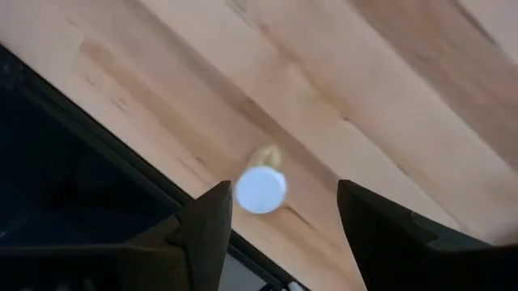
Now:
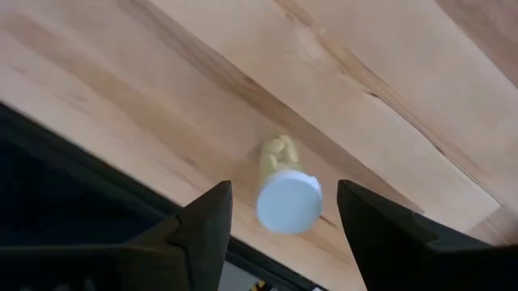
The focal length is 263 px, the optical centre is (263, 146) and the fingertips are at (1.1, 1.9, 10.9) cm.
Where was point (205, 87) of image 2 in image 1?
[216, 104]
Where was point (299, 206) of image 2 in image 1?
[267, 193]
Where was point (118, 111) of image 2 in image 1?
[150, 114]
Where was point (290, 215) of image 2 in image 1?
[261, 200]
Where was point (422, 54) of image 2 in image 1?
[385, 89]
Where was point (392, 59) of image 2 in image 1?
[361, 92]
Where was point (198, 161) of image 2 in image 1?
[205, 159]
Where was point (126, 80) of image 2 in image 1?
[158, 92]
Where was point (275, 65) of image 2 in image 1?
[270, 91]
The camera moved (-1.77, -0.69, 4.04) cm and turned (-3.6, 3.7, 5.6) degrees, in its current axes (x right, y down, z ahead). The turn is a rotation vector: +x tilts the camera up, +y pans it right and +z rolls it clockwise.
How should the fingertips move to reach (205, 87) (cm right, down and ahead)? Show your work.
Match in image 1: (216, 104)
Lens distortion: small
With the camera's turn undone = (216, 104) rotated by (3.6, -3.7, -5.6) degrees = (193, 92)
Parallax in x = 193 - 205 = -12 px
Pixels from centre = 193 - 263 = -70 px
Depth = (focal length × move right - pixels from centre × move ahead) / parallax = (263 × (-1.77) - (-70) × 4.04) / (-12) = (-465.51 - (-282.8)) / (-12) = -182.71 / (-12) = 15.2 cm
Right of the camera = (x - centre x) × depth / focal length = (205 - 263) × 15.2 / 263 = -3.4 cm
Down from the camera = (y - centre y) × depth / focal length = (87 - 146) × 15.2 / 263 = -3.4 cm
Offset = (right, down, depth) - fingertips = (-3.4, -3.4, 15.2) - (1.1, 1.9, 10.9) = (-4.5, -5.3, 4.3) cm
Would closing now pinch that exact spot? no
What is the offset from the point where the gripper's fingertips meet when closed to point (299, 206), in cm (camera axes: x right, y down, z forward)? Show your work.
Match in image 1: (267, 193)
Lens distortion: small
With the camera's turn undone = (267, 193) rotated by (3.6, -3.7, -5.6) degrees = (254, 176)
Parallax in x = 254 - 299 = -45 px
Pixels from centre = 254 - 263 = -9 px
Depth = (focal length × move right - pixels from centre × move ahead) / parallax = (263 × (-1.77) - (-9) × 4.04) / (-45) = (-465.51 - (-36.36)) / (-45) = -429.15 / (-45) = 9.5 cm
Right of the camera = (x - centre x) × depth / focal length = (299 - 263) × 9.5 / 263 = 1.3 cm
Down from the camera = (y - centre y) × depth / focal length = (206 - 146) × 9.5 / 263 = 2.2 cm
Offset = (right, down, depth) - fingertips = (1.3, 2.2, 9.5) - (1.1, 1.9, 10.9) = (0.2, 0.3, -1.4) cm
Would closing now pinch that exact spot? yes
